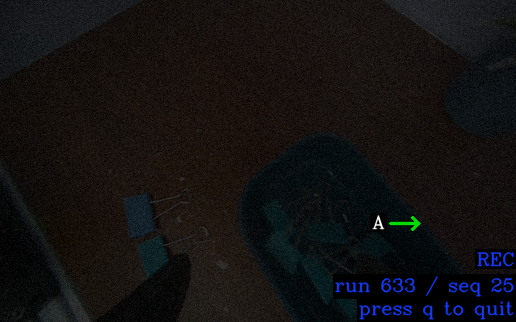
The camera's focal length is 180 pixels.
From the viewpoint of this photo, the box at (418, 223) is 197 millimetres away.
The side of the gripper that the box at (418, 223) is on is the right.
